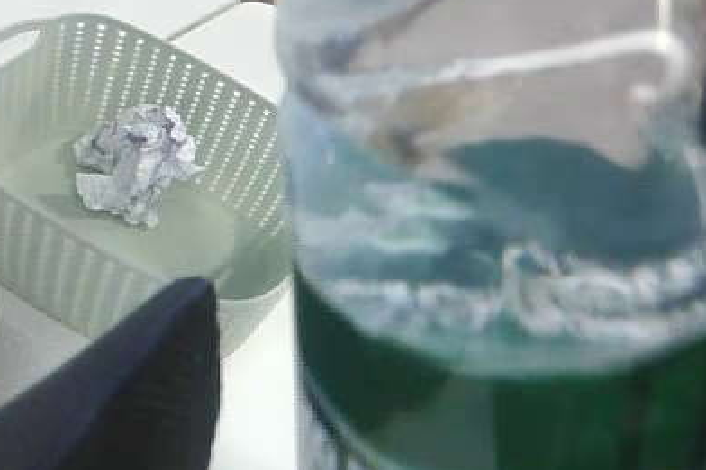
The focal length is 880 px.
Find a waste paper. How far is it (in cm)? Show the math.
Position in the image: (135, 162)
Opposite edges: (81, 202), (193, 137)
Size in pixels = √((193 - 81)² + (202 - 137)²) = 129 px
Actual size ≈ 7.5 cm
Distance = focal length × actual size / size in pixels = 880 × 7.5 / 129 = 51.2 cm
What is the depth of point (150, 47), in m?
0.56
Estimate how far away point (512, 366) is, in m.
0.09
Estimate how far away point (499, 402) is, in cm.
8.9
